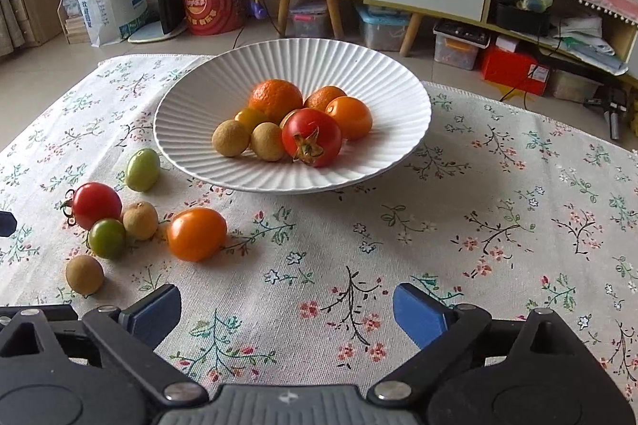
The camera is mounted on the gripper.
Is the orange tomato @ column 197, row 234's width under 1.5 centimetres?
Nope
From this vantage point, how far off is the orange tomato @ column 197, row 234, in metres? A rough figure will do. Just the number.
0.20
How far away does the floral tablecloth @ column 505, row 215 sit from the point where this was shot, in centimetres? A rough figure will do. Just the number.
23
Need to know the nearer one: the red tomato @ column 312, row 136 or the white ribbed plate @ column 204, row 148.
red tomato
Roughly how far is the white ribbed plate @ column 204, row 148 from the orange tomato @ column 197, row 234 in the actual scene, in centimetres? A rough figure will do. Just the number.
7
